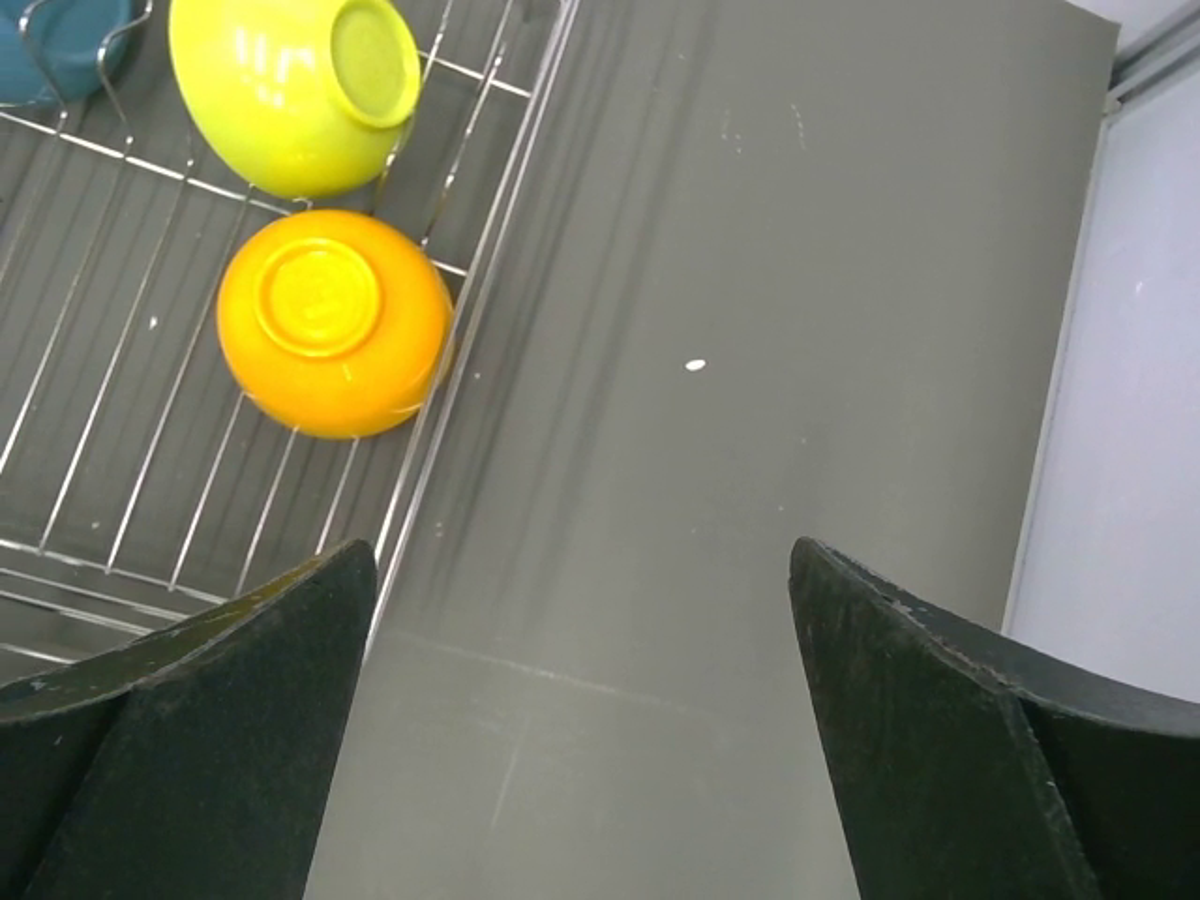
<question>Would turning the camera right swing it away from or toward the rack at column 156, row 497?</question>
<answer>away from</answer>
<question>If I flick the blue bowl at column 81, row 32 sideways toward whichever left-or-right border of the image is farthest, does it go left or right?</question>
<answer>right</answer>
